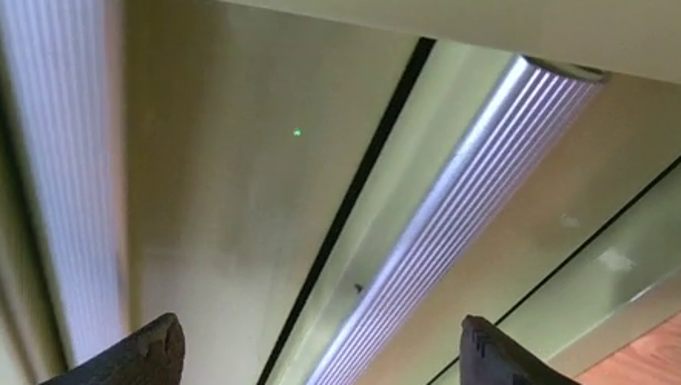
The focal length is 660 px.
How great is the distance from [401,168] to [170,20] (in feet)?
0.150

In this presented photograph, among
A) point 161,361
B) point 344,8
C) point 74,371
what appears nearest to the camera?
point 344,8

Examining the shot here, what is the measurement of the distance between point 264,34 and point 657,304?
0.355ft

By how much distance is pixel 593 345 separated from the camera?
0.546 ft

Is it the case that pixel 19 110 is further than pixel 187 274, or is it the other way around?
pixel 187 274

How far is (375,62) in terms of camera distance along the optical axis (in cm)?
10.4

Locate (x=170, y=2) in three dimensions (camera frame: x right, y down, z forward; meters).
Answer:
(-0.023, -0.025, 0.092)

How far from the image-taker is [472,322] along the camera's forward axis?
0.137m

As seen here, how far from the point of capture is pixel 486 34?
0.255 ft

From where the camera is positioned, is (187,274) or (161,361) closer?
(161,361)

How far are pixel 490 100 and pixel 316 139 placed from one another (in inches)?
1.41

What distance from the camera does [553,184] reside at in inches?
5.42

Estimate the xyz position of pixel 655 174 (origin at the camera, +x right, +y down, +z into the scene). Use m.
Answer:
(0.067, -0.004, 0.139)

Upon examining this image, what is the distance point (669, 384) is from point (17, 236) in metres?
0.143

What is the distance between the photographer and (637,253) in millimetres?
147

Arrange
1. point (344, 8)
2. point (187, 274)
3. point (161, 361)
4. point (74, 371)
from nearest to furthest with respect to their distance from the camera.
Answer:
1. point (344, 8)
2. point (74, 371)
3. point (161, 361)
4. point (187, 274)

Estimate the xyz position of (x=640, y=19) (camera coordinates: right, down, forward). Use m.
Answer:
(0.035, -0.020, 0.077)

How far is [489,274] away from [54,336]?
10.6 centimetres

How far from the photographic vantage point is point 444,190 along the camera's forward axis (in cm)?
11.0

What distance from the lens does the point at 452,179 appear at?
107 millimetres

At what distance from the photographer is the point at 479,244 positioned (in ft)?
0.512

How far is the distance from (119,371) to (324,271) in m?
0.061

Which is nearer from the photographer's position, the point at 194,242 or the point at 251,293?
the point at 194,242
